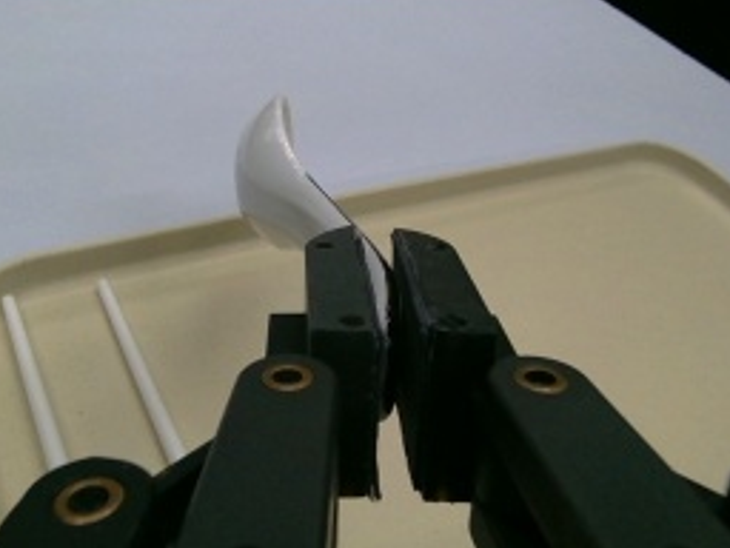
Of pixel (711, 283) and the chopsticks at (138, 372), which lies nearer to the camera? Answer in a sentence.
Measured from the camera, the closer of pixel (711, 283) and the chopsticks at (138, 372) is the chopsticks at (138, 372).

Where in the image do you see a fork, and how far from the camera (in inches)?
I don't see a fork.

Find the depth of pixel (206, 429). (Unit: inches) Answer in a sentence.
Seen from the camera, pixel (206, 429) lies at a depth of 6.9 in.

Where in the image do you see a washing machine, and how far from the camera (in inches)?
I don't see any washing machine in this image.

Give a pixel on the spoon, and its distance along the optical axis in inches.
(280, 181), 6.2 in

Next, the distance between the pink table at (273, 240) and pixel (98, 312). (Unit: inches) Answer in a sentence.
I can't see the pink table here.

